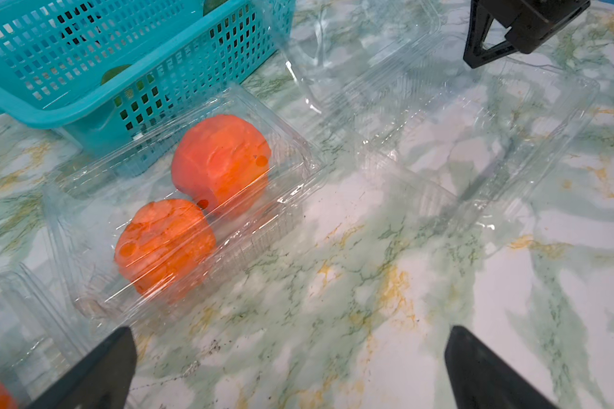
Find the left/right offset of the teal basket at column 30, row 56 relative to the tips of the gripper. Answer in inches. No need to be exact.
Left by 12 inches

Tell me the sideways offset of the container at column 94, row 199 relative to the end effector. Answer in inches. No need to be exact.
Left by 7 inches

What is the remaining forward travel for the fingers to reach the container at column 94, row 199, in inches? No need to be exact.
Approximately 8 inches

would 8.2 inches of forward travel leave the gripper short of the teal basket
Answer yes or no.
Yes

